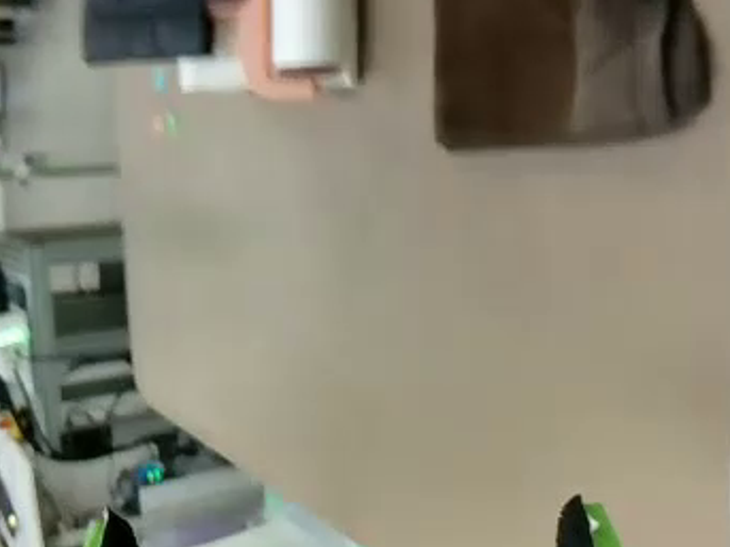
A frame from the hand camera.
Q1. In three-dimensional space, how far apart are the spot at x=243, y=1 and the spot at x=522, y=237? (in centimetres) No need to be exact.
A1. 23

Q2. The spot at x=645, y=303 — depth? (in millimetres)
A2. 335

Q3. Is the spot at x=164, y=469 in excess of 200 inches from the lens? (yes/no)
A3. No.

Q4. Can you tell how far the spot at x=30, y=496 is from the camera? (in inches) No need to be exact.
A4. 82

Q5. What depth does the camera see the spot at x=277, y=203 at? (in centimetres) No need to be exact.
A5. 59

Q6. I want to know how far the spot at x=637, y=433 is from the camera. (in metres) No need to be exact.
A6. 0.34

